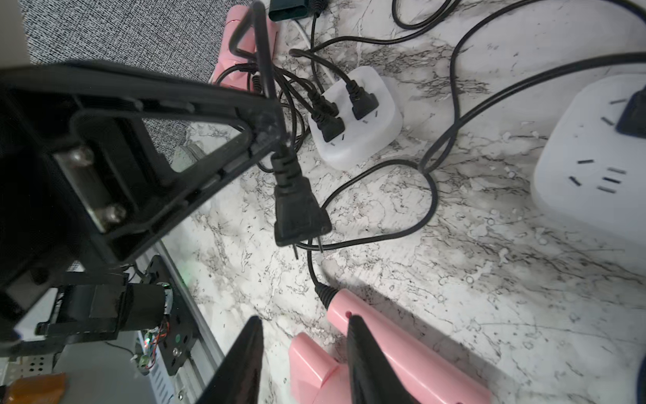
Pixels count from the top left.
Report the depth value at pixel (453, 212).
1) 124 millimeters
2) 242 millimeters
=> 2)
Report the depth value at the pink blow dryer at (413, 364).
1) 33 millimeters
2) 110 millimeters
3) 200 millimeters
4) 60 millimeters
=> 3)
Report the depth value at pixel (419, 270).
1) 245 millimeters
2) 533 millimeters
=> 1)
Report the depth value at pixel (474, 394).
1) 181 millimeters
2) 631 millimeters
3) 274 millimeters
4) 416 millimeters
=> 1)
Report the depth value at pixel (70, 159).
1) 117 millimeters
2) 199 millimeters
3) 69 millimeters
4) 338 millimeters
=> 3)
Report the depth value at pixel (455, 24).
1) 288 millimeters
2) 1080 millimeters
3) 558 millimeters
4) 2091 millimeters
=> 1)
